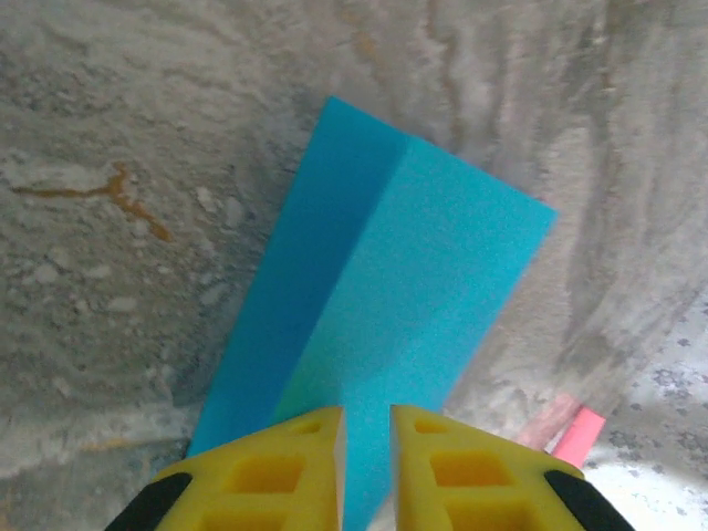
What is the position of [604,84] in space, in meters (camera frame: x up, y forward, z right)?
(0.057, 0.135, 0.077)

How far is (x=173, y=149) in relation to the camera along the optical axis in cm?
6.5

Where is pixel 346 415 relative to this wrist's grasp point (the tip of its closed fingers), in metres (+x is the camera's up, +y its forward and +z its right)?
(0.001, 0.005, -0.004)

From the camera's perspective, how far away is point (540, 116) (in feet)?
0.40

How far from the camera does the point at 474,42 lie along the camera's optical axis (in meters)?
0.09

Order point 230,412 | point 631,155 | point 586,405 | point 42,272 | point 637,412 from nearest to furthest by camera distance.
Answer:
point 42,272
point 230,412
point 631,155
point 586,405
point 637,412

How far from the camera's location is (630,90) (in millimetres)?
147

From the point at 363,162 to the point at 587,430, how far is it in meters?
0.42

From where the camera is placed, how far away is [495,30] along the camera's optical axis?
0.09 meters

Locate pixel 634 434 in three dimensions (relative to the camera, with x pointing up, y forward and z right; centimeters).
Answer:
(-24.1, 61.5, 39.4)

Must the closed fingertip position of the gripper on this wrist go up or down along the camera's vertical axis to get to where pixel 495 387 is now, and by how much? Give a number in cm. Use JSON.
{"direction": "down", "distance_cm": 2.6}

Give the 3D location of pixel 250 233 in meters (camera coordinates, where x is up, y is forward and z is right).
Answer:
(0.006, 0.081, -0.020)

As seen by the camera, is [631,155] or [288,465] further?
[631,155]

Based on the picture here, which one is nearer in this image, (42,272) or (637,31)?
(42,272)

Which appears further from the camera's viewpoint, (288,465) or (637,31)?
(637,31)

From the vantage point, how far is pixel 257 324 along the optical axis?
0.276 ft

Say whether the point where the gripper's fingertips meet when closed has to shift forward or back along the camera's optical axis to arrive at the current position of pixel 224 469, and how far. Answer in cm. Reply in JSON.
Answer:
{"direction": "back", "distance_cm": 2.8}

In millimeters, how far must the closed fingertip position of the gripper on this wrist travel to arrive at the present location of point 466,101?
77

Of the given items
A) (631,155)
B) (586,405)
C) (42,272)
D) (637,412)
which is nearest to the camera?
(42,272)

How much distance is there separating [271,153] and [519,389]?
22.0 centimetres

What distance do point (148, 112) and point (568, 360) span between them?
28.9 cm

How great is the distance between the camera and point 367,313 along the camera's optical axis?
3.33 inches

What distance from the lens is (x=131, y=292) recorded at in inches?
2.84

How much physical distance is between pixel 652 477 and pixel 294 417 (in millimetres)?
709

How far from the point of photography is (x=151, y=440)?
91 mm

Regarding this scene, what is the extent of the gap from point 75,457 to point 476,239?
92 mm

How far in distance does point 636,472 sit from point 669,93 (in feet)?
2.05
